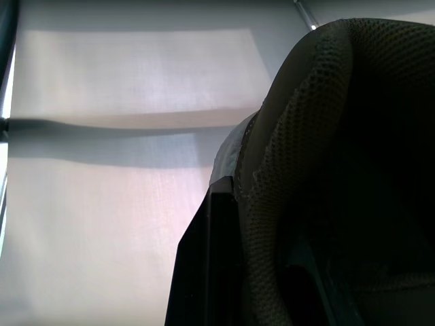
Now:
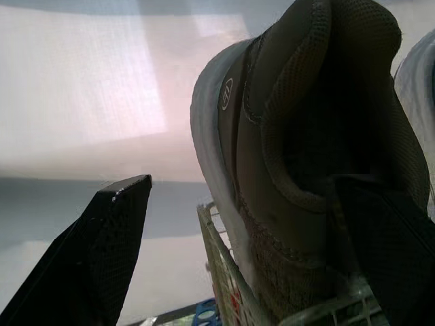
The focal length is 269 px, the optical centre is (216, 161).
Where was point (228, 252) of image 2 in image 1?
out of view
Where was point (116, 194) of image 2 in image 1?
on the gripper
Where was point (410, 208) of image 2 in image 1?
on the gripper
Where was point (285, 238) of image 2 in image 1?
moved
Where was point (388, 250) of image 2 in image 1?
on the gripper
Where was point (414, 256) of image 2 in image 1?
on the gripper
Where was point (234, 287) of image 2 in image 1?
out of view
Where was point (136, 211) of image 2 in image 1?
on the gripper
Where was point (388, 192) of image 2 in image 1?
on the gripper
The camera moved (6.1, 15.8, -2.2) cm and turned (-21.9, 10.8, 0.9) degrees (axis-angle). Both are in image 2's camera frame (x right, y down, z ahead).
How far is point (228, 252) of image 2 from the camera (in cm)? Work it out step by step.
In image 1: out of view, so can't triangulate
Depth by eye ≈ 13.4 cm
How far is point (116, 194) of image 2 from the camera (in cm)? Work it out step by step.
In image 1: it moves with the camera, so can't triangulate
Depth by eye ≈ 7.5 cm
